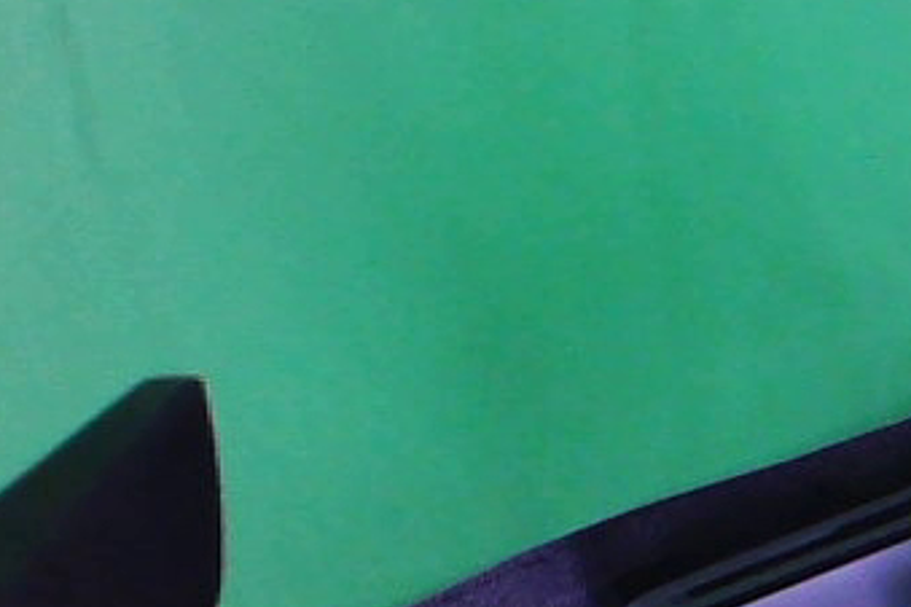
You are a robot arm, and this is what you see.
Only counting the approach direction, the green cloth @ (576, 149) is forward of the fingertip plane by 26.0 centimeters.
